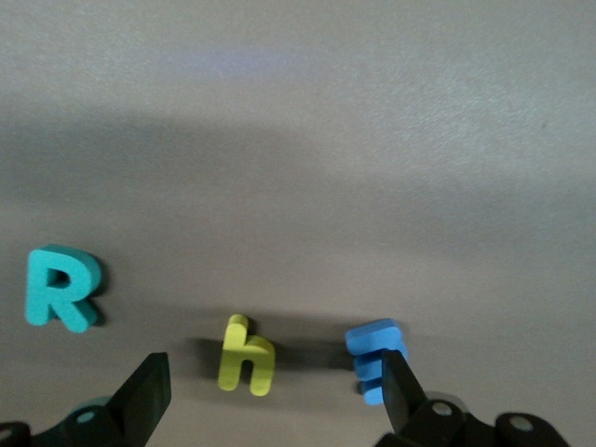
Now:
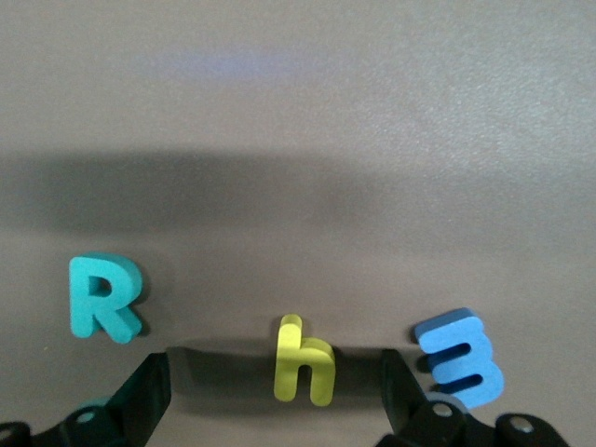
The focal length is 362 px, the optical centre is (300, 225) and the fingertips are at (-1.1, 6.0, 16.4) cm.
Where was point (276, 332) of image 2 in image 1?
[223, 329]
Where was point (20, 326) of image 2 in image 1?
out of view
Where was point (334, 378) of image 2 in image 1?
[273, 372]
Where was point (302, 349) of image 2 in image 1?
[246, 346]
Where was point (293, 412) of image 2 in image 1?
[233, 399]
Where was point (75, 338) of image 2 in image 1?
[29, 325]
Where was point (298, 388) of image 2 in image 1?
[240, 380]
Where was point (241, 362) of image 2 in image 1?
[188, 353]
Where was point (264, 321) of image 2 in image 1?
[214, 318]
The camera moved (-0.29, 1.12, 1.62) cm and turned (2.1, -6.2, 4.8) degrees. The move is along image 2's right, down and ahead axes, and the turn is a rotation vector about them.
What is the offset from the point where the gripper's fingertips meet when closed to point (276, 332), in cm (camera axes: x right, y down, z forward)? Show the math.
Same point in image 1: (223, 329)
Lens distortion: small
With the camera's turn undone = (223, 329) rotated by (-2.1, 6.2, -4.8) degrees = (272, 346)
Parallax in y = 346 − 332 = 14 px
Pixels from centre = 346 − 225 = 121 px
Depth = (focal length × move down − pixels from centre × move ahead) ÷ parallax = (362 × 1.12 − 121 × 1.62) ÷ 14 = (405.44 − 196.02) ÷ 14 = 209.42 ÷ 14 = 15.0 cm
Right of the camera = (x − centre x) × depth ÷ focal length = (276 − 300) × 15.0 ÷ 362 = -1.0 cm
Down from the camera = (y − centre y) × depth ÷ focal length = (332 − 225) × 15.0 ÷ 362 = 4.4 cm
From the fingertips = (right, down, depth) − fingertips = (-1.0, 4.4, 15.0) − (-1.1, 6.0, 16.4) = (0.1, -1.6, -1.4) cm
Would the fingertips close on that exact spot? maybe
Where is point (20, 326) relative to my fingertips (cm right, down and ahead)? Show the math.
Same point in image 1: out of view, so can't triangulate
Depth ≈ 15.4 cm
Right of the camera = (x − centre x) × depth ÷ focal length = (20 − 300) × 15.4 ÷ 362 = -11.9 cm
Down from the camera = (y − centre y) × depth ÷ focal length = (326 − 225) × 15.4 ÷ 362 = 4.3 cm
From the fingertips = (right, down, depth) − fingertips = (-11.9, 4.3, 15.4) − (-1.1, 6.0, 16.4) = (-10.8, -1.7, -1.0) cm
Would the fingertips close on that exact spot? no
